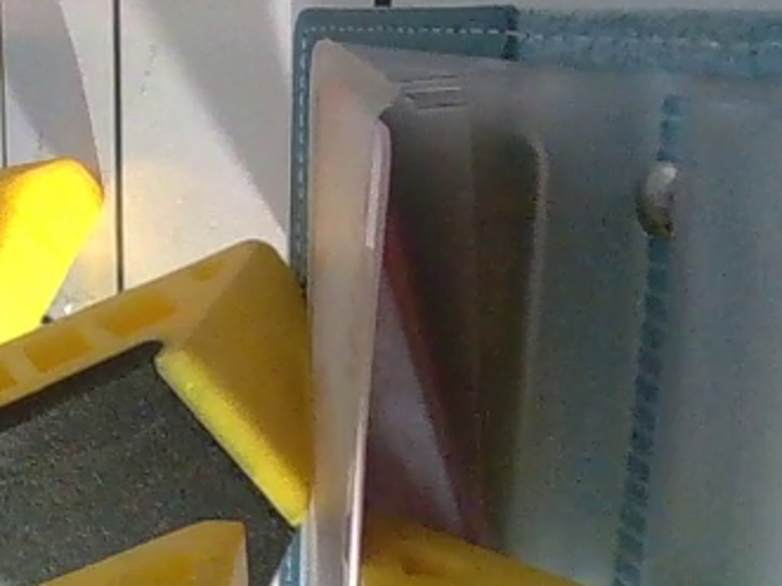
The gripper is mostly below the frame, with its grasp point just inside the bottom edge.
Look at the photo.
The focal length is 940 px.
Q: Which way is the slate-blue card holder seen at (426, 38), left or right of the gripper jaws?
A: right
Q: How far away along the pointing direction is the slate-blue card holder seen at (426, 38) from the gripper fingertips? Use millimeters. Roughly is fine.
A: 54
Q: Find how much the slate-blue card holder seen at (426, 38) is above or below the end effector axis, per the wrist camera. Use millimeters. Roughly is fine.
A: up 39
